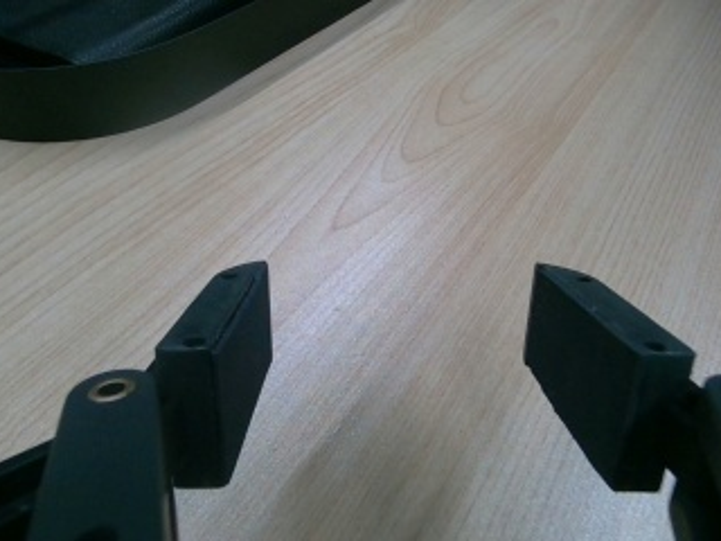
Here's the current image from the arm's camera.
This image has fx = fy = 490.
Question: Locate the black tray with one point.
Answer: column 100, row 91

